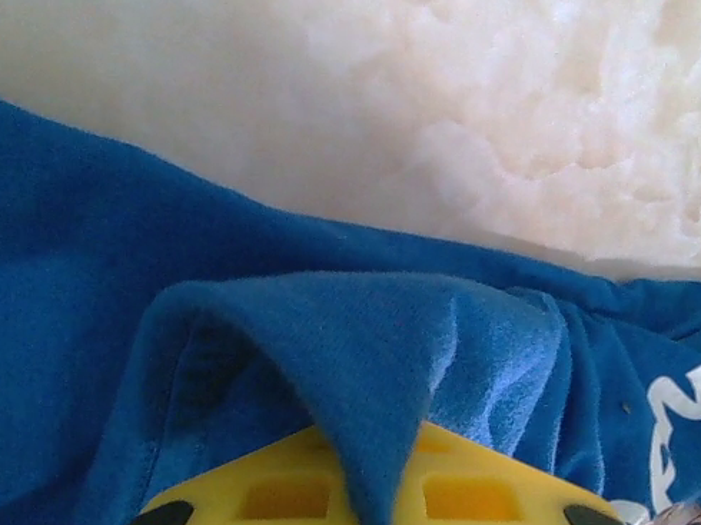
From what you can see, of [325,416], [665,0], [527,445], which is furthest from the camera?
[665,0]

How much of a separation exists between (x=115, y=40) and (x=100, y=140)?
20 millimetres

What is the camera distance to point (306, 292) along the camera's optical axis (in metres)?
0.09

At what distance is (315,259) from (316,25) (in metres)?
0.05

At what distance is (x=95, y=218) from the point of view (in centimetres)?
11.2

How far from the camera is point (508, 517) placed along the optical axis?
0.226ft

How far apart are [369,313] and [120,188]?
59 millimetres

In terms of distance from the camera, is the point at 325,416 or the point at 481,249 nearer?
the point at 325,416

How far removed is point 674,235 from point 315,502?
20.9cm

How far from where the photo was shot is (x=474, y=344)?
4.31 inches

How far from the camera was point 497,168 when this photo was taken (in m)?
0.17

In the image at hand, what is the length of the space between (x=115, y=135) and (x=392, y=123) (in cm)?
6.6

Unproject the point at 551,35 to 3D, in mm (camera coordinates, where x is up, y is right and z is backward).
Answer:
(67, 59, -160)

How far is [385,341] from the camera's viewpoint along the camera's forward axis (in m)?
0.08

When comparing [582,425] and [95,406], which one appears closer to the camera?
[95,406]

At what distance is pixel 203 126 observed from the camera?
0.12 m

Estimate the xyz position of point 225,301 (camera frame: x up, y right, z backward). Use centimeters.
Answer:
(-0.6, -1.9, -8.5)

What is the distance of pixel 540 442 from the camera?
152 mm

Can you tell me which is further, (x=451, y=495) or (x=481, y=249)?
(x=481, y=249)

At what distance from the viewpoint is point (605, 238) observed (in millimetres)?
203

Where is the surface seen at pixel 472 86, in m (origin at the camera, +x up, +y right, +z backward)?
(0.049, 0.034, -0.152)

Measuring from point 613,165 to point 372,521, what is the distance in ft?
0.55

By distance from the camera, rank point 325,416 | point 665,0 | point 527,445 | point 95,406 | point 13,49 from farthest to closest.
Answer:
point 665,0 > point 527,445 > point 95,406 > point 13,49 > point 325,416
